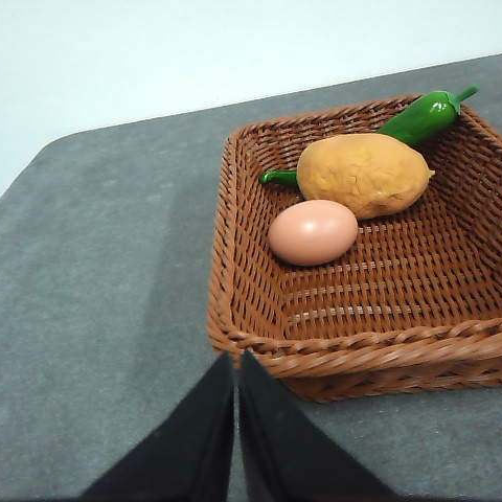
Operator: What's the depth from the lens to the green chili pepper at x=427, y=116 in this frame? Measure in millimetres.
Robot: 361 mm.
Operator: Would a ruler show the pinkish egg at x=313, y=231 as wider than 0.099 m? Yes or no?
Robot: No.
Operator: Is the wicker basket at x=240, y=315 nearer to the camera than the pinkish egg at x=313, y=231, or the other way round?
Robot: The wicker basket.
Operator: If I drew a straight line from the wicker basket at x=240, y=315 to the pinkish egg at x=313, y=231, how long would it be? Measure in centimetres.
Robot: 9.2 cm.
